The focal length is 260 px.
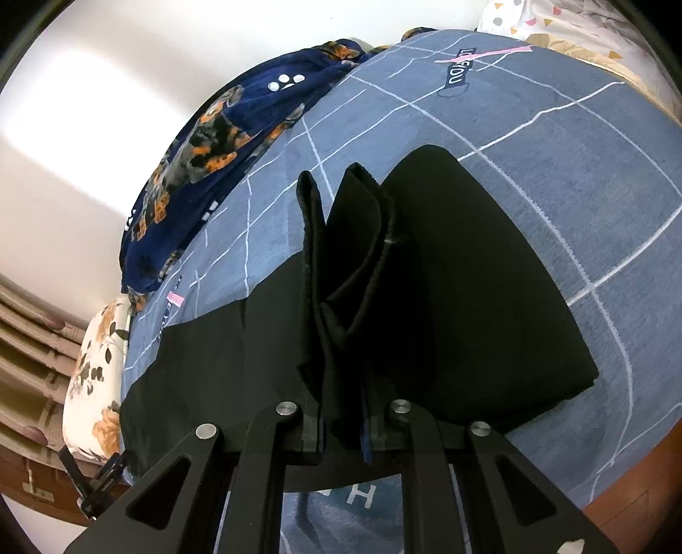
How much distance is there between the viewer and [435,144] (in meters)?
0.18

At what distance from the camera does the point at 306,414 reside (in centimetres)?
7.8

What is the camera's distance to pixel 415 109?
0.22 m

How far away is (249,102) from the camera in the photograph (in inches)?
14.34

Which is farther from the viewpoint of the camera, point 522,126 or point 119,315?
point 119,315

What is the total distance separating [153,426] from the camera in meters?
0.28

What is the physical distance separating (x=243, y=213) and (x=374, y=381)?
33.7 cm

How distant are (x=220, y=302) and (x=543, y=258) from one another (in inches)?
12.37

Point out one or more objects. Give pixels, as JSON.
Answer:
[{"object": "pants", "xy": [350, 273]}]

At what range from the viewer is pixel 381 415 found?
73 mm

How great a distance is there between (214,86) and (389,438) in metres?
0.68

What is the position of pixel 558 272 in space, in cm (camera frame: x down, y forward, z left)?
(-0.9, 9.9, -11.3)

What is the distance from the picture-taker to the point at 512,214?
12.6 cm

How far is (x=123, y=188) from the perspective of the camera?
1.683 ft

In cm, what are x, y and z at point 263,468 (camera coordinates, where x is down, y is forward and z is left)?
(4.5, 5.3, 1.9)

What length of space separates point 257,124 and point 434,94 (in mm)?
317

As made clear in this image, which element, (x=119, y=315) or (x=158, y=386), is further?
(x=119, y=315)

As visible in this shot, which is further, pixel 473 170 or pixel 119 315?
pixel 119 315
